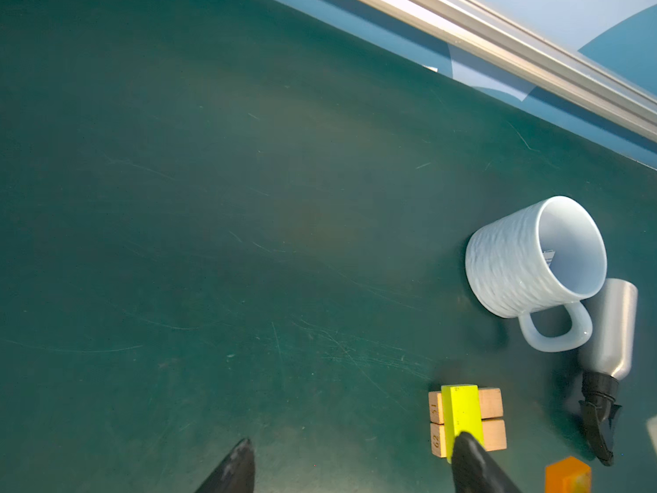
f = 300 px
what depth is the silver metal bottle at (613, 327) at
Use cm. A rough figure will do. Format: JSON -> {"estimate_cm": 30}
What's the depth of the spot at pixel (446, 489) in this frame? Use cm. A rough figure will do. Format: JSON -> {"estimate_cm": 24}
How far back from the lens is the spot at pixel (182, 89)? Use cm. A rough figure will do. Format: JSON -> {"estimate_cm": 29}
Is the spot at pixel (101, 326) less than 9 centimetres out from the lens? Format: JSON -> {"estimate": false}
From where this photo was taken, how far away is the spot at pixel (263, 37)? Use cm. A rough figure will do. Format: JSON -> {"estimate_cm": 33}
